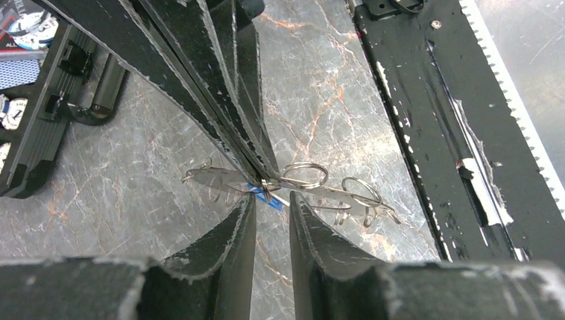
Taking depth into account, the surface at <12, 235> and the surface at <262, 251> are 29.9 cm apart.
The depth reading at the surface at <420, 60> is 36.4 cm.
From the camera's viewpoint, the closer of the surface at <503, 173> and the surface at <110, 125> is the surface at <503, 173>.
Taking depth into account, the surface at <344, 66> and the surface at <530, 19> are 20.8 cm apart.
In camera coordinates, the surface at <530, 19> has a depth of 35.9 cm.
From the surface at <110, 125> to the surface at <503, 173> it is 44.0 cm.
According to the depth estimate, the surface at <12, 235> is 37.0 cm from the camera.
